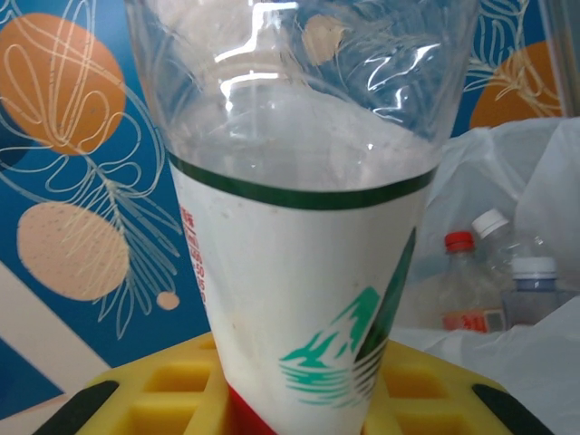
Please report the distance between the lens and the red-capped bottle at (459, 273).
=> 0.394 metres
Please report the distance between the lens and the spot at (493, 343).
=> 0.165 metres
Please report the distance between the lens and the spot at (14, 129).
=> 0.453 metres
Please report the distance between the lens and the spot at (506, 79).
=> 0.413 metres
